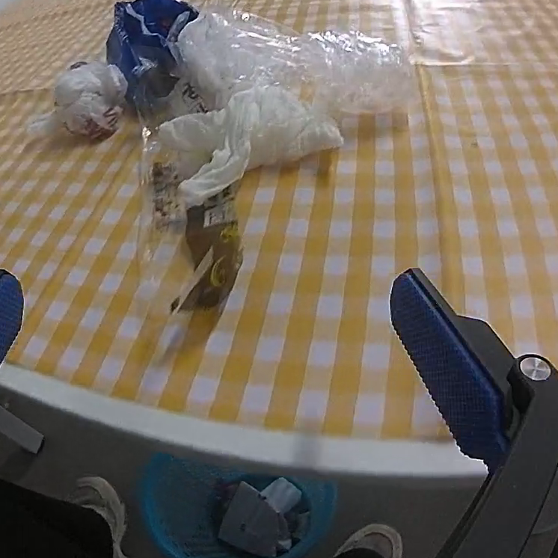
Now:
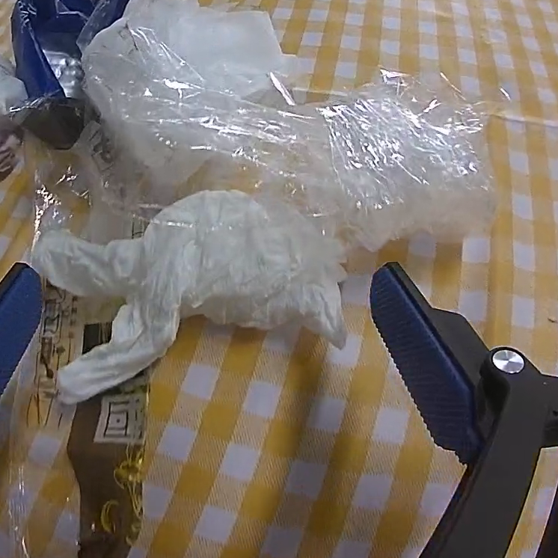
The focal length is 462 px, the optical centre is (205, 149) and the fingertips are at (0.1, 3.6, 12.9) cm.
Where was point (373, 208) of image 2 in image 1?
[350, 93]
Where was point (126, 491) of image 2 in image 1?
[231, 244]
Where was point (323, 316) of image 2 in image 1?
[329, 136]
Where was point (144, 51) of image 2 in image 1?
[215, 27]
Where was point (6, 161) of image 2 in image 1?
[113, 122]
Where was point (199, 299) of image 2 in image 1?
[261, 131]
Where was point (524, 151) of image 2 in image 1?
[443, 78]
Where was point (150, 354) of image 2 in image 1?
[238, 161]
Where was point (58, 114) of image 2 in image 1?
[159, 75]
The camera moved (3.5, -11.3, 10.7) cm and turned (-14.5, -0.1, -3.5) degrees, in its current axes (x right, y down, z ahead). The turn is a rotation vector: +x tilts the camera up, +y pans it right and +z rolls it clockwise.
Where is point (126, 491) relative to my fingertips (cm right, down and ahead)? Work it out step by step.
In image 1: (231, 244)
Lens distortion: too large to triangulate
Depth by eye ≈ 11.1 cm
Right of the camera ≈ -2.4 cm
Down from the camera ≈ 10.5 cm
From the fingertips = (right, down, depth) - fingertips = (-2.4, 10.5, 11.1) - (0.1, 3.6, 12.9) = (-2.5, 6.9, -1.8) cm
Would the fingertips close on that exact spot? no
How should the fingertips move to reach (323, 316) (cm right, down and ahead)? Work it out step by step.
In image 1: (329, 136)
Lens distortion: large, but it mostly cancels out here
Corrected for the turn = (329, 136) rotated by (14.5, 0.1, 3.5) degrees = (339, 24)
Parallax in y = 24 - 316 = -292 px
Pixels from centre = 24 - 149 = -125 px
Depth = (focal length · move down - pixels from centre · move ahead) / parallax = (462 · (-11.3) - (-125) · 10.7) / (-292) = (-5220.6 - (-1337.5)) / (-292) = -3883.1 / (-292) = 13.3 cm
Right of the camera ≈ 3.7 cm
Down from the camera ≈ 5.1 cm
From the fingertips = (right, down, depth) - fingertips = (3.7, 5.1, 13.3) - (0.1, 3.6, 12.9) = (3.6, 1.5, 0.4) cm
Would the fingertips close on that exact spot? maybe
